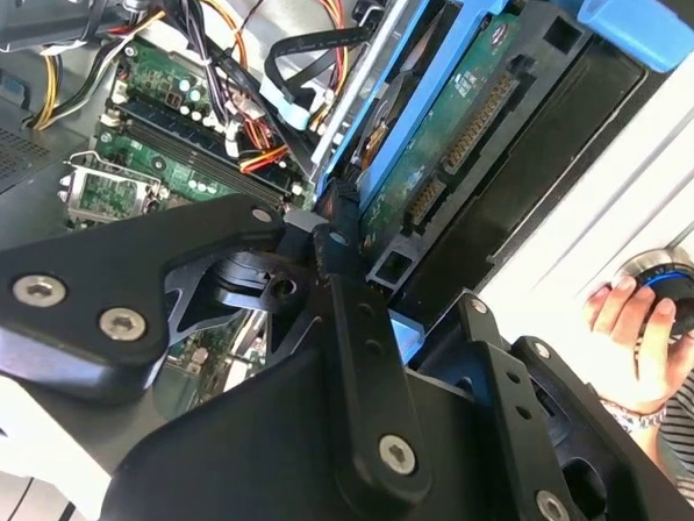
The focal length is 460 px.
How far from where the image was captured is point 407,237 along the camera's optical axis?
122 mm

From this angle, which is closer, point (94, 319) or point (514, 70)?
point (94, 319)

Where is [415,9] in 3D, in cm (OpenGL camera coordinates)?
(2.7, 10.0, -18.1)

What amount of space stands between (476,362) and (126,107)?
1.032ft

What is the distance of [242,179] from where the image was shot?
1.193ft

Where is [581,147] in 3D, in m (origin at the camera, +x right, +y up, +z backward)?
(0.055, 0.026, -0.106)

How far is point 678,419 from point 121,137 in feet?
2.547

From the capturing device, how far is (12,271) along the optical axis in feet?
0.211

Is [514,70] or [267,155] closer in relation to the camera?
[514,70]

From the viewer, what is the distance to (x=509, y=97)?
0.105 metres

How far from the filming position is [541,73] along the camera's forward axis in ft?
0.330

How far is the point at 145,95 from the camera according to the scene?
0.341 m

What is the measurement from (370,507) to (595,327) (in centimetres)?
43.0

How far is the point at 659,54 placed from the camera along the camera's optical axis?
0.287ft

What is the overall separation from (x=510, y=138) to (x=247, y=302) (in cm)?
7.3

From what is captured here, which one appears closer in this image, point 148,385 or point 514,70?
point 148,385

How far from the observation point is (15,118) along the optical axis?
1.136 feet

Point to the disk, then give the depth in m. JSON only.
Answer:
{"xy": [470, 129], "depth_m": 0.111}
